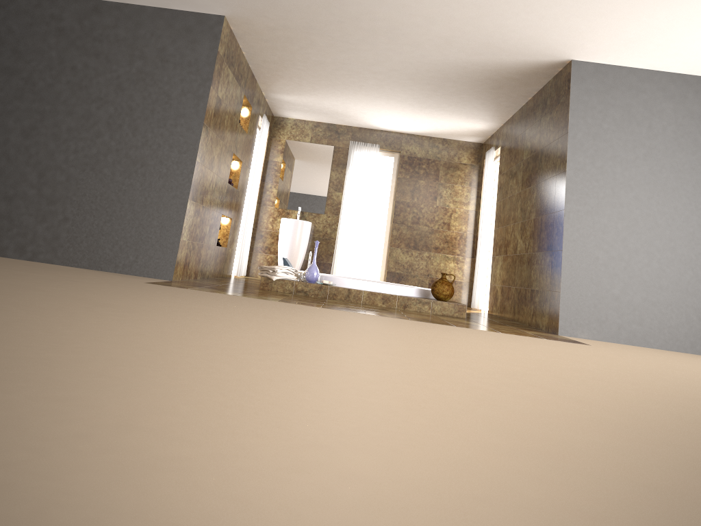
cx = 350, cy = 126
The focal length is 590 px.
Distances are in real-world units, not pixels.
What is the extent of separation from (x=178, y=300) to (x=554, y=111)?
4112 millimetres

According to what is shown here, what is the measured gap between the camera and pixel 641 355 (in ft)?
13.5

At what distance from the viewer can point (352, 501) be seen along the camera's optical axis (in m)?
0.80

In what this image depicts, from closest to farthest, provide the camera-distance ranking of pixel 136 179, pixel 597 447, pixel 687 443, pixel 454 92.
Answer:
pixel 597 447
pixel 687 443
pixel 136 179
pixel 454 92

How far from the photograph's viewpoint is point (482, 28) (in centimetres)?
520

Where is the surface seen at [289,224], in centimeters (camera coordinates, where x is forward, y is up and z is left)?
(860, -142, 89)

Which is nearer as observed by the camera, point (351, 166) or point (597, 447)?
point (597, 447)

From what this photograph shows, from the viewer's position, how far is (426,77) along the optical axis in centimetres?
667

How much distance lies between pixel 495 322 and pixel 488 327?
1.00 m

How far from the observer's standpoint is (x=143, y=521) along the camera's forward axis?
66 cm

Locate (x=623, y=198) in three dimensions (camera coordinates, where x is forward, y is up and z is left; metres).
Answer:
(5.30, -0.65, -2.45)

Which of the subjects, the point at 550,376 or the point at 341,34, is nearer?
the point at 550,376

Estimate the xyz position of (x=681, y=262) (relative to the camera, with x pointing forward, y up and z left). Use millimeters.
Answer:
(5171, -1186, -2893)

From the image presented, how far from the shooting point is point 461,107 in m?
7.59

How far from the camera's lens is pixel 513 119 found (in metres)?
7.59

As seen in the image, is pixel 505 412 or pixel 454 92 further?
pixel 454 92

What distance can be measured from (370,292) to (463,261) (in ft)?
11.7

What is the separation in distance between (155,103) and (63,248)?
150 centimetres

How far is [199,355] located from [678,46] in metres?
4.81

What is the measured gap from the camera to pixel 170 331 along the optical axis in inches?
83.3

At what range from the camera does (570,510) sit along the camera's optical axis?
0.87 metres

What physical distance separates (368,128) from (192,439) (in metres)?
8.45

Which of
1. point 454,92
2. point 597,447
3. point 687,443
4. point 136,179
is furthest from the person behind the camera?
point 454,92
